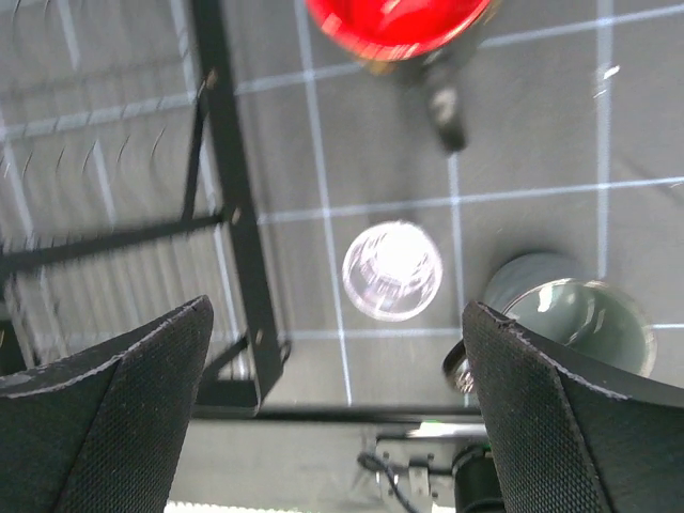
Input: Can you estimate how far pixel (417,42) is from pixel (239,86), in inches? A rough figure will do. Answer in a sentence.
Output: The segment joining pixel (239,86) and pixel (417,42) has a length of 7 inches.
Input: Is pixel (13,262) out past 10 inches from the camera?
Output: Nope
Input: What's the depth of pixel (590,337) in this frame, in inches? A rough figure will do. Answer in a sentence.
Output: The picture puts pixel (590,337) at a depth of 12 inches.
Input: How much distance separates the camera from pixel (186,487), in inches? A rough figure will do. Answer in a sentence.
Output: The range from the camera to pixel (186,487) is 18 inches.
